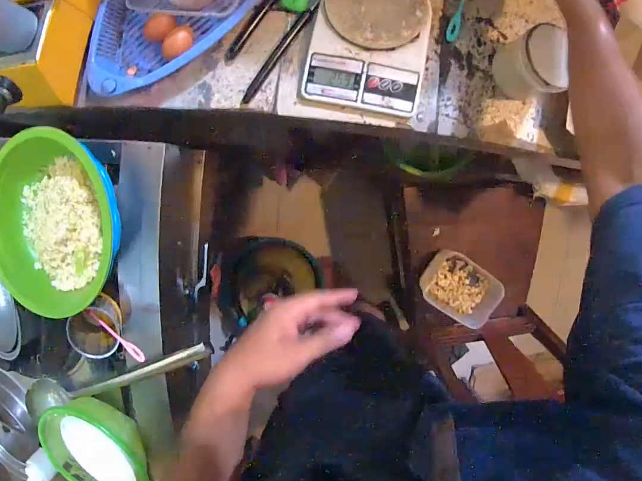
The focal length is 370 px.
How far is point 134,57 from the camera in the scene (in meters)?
0.430

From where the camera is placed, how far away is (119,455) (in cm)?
45.9

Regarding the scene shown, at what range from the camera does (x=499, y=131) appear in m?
0.458

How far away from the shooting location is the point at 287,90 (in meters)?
0.452

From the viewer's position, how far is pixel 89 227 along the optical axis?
42.6 centimetres

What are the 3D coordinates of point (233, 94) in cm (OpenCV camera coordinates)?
(-12.0, -18.9, 45.0)

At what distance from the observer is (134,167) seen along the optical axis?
0.468m

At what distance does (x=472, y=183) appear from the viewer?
851 millimetres

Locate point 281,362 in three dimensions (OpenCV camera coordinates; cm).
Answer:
(-3.8, 11.3, 32.8)

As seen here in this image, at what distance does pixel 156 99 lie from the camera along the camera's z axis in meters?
0.447

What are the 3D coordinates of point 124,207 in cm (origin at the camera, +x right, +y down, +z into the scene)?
(-28.8, -4.3, 48.1)

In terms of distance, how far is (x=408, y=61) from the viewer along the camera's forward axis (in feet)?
1.379
